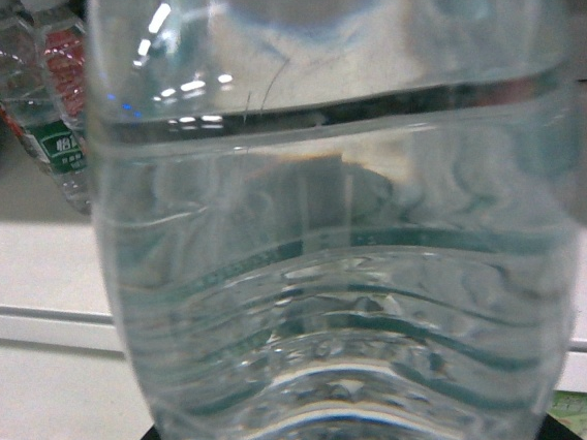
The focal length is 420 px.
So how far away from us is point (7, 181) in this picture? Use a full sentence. The distance from the camera to point (7, 181) is 52.9 cm.
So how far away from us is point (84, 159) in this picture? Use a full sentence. The distance from the camera to point (84, 159) is 41.0 cm.
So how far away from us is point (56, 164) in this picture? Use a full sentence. The distance from the camera to point (56, 164) is 40.5 cm.
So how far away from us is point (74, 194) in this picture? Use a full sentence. The distance from the camera to point (74, 194) is 43.8 cm.
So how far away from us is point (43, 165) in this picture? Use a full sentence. The distance from the camera to point (43, 165) is 41.3 cm.
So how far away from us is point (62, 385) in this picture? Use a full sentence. The distance from the camera to point (62, 385) is 58.8 cm.
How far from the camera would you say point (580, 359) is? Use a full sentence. Seen from the camera, point (580, 359) lies at a depth of 26.8 cm.
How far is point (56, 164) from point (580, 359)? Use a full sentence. The real-world distance between point (56, 164) and point (580, 359) is approximately 46.6 cm.
